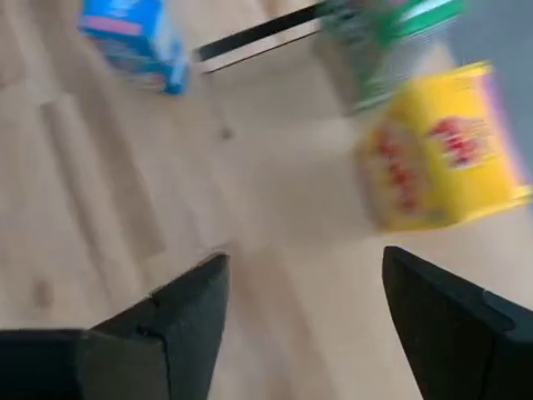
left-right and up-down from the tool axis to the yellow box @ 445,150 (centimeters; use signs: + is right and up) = (6.6, 2.0)
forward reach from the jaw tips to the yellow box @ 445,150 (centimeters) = 6.4
